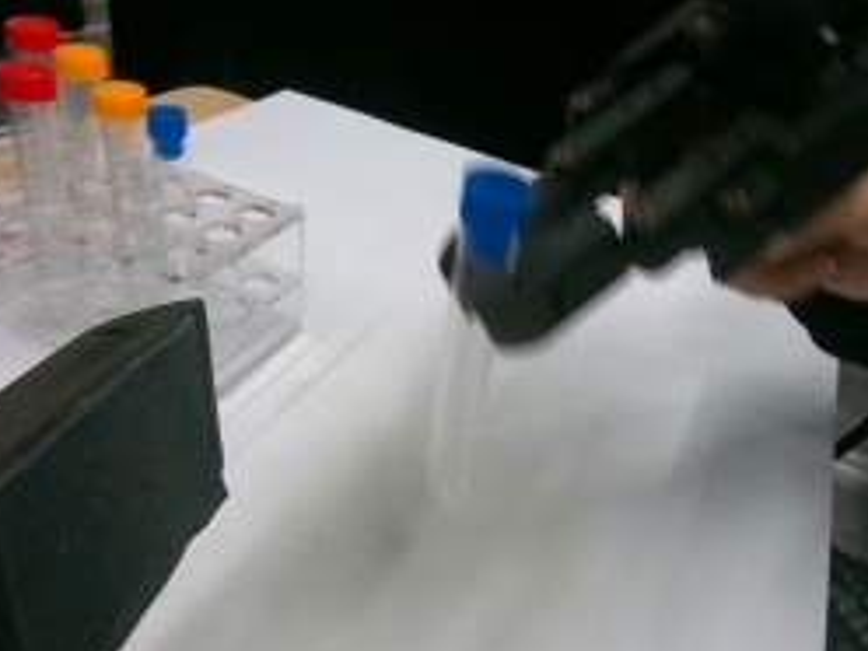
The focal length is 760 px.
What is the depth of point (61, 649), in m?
0.062
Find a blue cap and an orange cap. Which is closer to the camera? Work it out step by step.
Blue cap: pixel (495, 187), depth ≈ 18.4 cm
Orange cap: pixel (117, 96), depth ≈ 31.2 cm
Comparison: 18.4 < 31.2
Closer: blue cap
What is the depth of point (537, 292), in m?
0.189
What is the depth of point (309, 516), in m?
0.302
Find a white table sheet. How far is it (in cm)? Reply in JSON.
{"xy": [607, 593], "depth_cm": 29.6}
